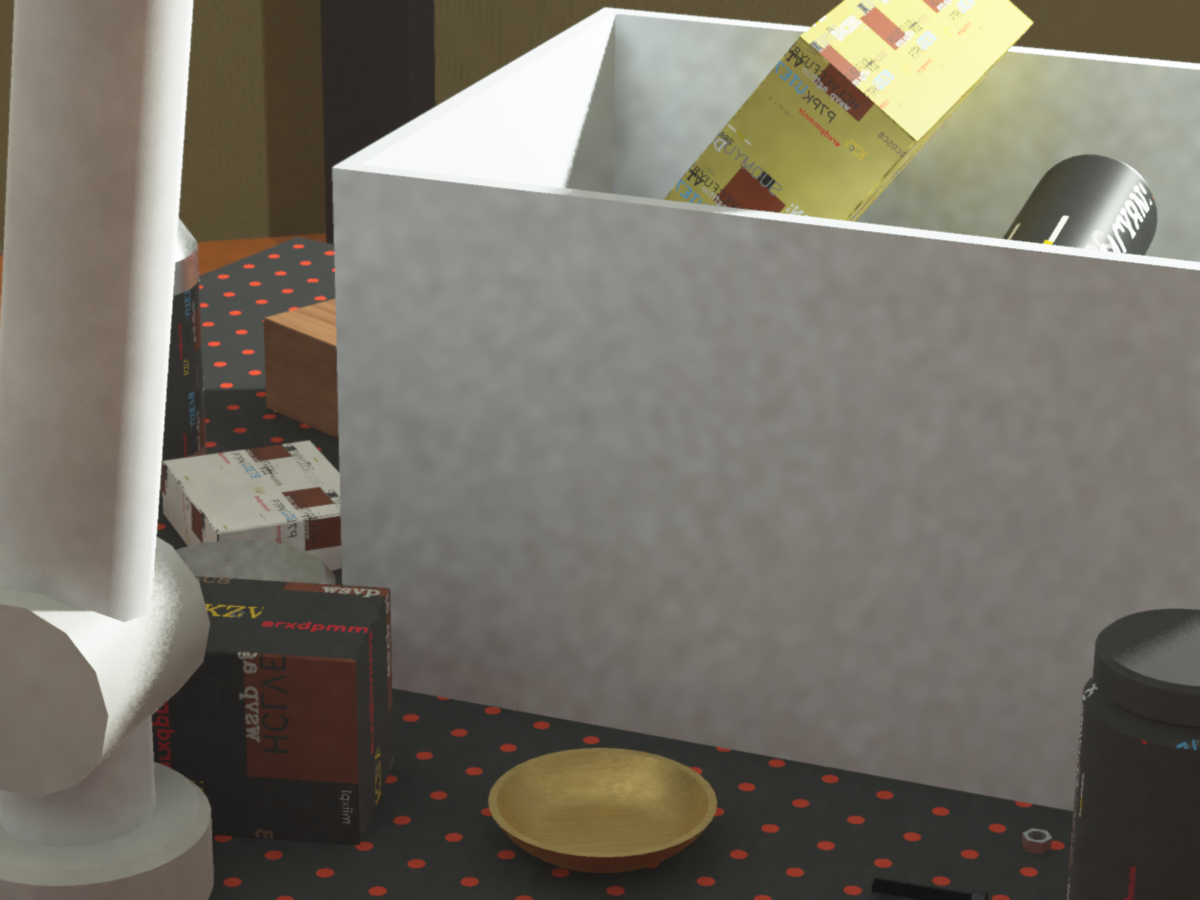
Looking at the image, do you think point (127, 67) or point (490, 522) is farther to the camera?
point (490, 522)

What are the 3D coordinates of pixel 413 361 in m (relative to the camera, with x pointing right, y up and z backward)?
(-0.073, 0.035, -1.151)

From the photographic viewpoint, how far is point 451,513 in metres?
1.169

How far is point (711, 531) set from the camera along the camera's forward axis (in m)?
1.130

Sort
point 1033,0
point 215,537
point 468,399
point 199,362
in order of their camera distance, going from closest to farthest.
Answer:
point 468,399
point 215,537
point 199,362
point 1033,0

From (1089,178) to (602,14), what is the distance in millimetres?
294

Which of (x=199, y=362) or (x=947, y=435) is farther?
(x=199, y=362)

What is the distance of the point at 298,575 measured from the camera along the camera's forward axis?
48.31 inches

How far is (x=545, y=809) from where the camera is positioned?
1101 mm

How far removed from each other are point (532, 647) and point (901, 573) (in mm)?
161

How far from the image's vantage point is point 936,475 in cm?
108.8

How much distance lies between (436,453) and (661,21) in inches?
12.29

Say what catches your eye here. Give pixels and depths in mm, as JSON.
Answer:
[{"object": "bowl", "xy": [602, 808], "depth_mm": 1105}, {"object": "bolt", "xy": [923, 891], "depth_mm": 1045}]

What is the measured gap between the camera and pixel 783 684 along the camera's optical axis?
44.94 inches

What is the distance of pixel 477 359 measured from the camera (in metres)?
1.141

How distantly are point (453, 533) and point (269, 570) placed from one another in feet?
0.334

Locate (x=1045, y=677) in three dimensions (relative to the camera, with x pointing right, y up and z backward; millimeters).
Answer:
(168, -86, -1100)

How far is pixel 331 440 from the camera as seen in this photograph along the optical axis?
1469 millimetres
